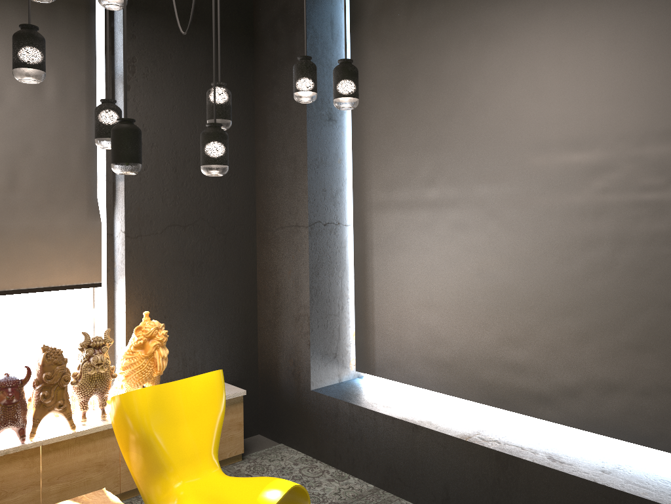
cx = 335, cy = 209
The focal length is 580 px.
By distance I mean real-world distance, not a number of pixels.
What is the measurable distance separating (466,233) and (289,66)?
1.88 meters

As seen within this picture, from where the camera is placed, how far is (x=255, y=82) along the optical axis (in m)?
4.83

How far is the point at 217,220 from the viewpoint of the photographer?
4.57 meters

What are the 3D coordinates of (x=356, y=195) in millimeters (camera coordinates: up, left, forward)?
(110, -162, 4547)

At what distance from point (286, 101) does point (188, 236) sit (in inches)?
50.5

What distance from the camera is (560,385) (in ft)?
10.8

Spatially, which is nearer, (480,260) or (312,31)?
(480,260)

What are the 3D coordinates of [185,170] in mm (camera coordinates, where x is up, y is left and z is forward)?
(301, 1137, 4401)

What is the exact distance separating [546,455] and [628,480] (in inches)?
16.2

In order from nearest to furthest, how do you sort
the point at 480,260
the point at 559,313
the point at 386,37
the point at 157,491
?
the point at 157,491 → the point at 559,313 → the point at 480,260 → the point at 386,37

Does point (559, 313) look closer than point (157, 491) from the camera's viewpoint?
No

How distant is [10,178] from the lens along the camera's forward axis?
12.5 feet

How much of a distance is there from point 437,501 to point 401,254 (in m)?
1.60

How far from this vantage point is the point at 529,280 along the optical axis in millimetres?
3442

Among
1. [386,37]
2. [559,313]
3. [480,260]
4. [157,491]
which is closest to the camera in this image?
[157,491]

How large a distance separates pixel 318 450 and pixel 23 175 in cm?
280

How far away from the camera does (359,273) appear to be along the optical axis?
14.8 ft

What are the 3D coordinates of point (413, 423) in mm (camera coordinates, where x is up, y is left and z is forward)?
(-1306, -479, 3549)

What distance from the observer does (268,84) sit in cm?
468

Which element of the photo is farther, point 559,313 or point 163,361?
point 163,361

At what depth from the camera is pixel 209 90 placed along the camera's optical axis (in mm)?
2848

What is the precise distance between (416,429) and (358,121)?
228 cm

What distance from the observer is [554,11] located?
3327 millimetres
